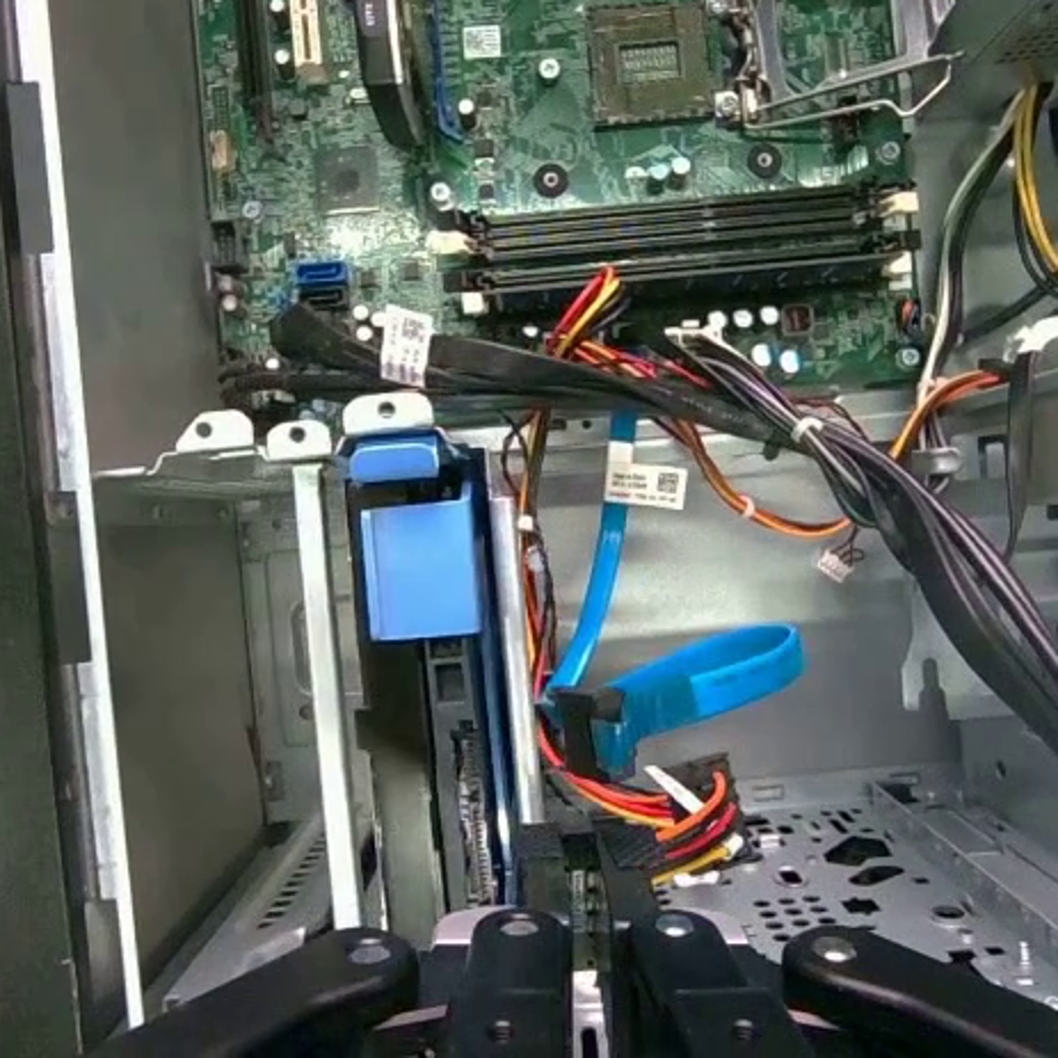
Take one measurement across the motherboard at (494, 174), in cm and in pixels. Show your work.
Physical size ≈ 24.4 cm
Endpoints: (209, 174), (908, 174)
Size in pixels = 908 - 209 = 699 px
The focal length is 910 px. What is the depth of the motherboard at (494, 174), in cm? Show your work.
Distance from the camera = focal length × physical size / size in pixels = 910 × 24.4 / 699 = 31.8 cm
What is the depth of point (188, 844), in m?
0.237
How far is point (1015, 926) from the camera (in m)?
0.220
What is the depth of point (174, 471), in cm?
18.7
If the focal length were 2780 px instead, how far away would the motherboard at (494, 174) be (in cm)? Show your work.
Distance from the camera = focal length × physical size / size in pixels = 2780 × 24.4 / 699 = 97.0 cm
